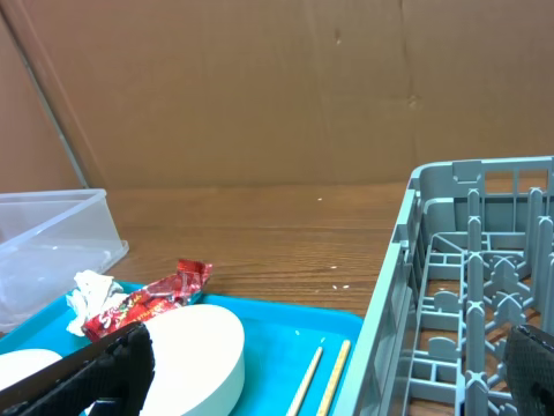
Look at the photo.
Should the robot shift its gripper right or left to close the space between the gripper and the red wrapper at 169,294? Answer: Left.
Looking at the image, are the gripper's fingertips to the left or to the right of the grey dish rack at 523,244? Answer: Left.
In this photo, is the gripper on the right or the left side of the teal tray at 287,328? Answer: Right.
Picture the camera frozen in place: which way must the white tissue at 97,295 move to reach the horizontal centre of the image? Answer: Right.
